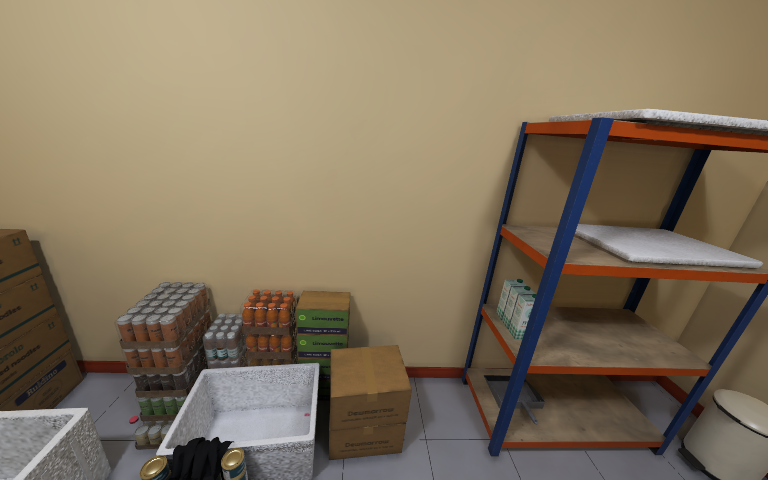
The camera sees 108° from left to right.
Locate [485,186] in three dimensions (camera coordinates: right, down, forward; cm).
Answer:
(48.7, -25.7, 135.0)

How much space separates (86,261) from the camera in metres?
1.374

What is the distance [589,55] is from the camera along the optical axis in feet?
3.849

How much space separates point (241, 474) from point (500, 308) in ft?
4.219

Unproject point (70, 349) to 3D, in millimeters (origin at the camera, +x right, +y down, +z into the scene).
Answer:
(-1642, 573, 1473)

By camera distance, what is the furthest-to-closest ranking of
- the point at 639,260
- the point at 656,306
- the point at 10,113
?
the point at 656,306 → the point at 10,113 → the point at 639,260

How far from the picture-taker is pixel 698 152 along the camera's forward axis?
1.326 metres

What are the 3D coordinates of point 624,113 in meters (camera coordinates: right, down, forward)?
(0.738, -0.388, 0.863)

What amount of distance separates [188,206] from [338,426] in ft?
3.916

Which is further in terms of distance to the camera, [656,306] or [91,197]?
[656,306]

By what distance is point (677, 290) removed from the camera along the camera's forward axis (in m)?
1.637

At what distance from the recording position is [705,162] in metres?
1.308

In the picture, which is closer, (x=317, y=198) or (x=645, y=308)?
(x=317, y=198)

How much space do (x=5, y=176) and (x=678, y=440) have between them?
3495 mm

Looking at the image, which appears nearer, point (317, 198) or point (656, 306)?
point (317, 198)

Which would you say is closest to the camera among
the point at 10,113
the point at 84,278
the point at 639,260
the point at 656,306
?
the point at 639,260

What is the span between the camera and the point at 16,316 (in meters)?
1.222

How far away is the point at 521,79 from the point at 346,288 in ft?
4.150

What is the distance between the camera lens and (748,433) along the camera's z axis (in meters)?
1.221

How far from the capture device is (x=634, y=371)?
120.0 centimetres

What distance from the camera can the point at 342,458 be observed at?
1285 mm

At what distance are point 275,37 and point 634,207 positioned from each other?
183.9 centimetres

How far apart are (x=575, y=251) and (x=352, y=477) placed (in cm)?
133.7
